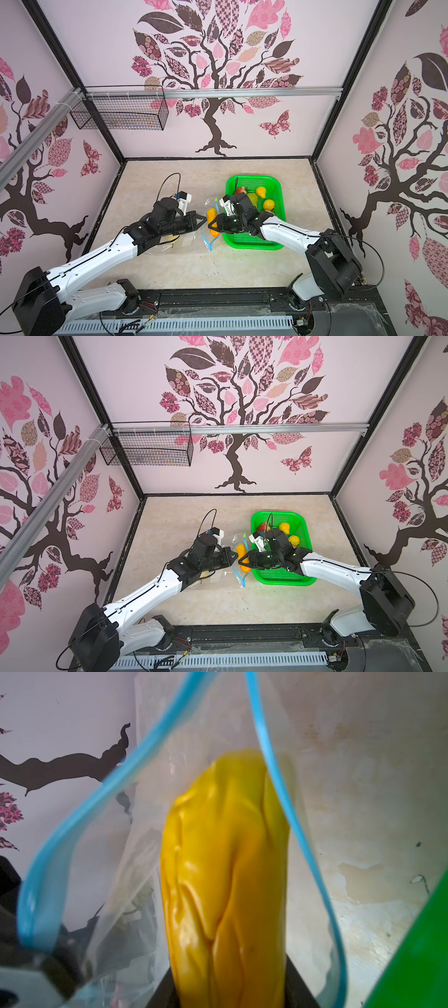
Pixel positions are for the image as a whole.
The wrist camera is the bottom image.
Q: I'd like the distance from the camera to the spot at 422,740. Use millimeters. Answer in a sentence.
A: The spot at 422,740 is at a depth of 129 millimeters.
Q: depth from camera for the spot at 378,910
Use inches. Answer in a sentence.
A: The spot at 378,910 is at a depth of 6 inches.
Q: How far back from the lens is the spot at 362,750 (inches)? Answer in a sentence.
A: The spot at 362,750 lies at roughly 6 inches from the camera.
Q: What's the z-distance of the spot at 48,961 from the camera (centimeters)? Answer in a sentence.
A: Relative to the camera, the spot at 48,961 sits at a depth of 7 centimeters.
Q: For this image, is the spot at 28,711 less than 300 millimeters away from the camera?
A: No.
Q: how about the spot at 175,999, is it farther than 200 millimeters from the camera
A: No.
